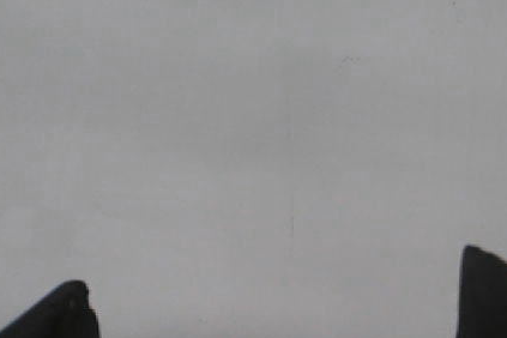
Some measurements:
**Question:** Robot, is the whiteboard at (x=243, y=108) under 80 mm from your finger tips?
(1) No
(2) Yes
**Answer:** 1

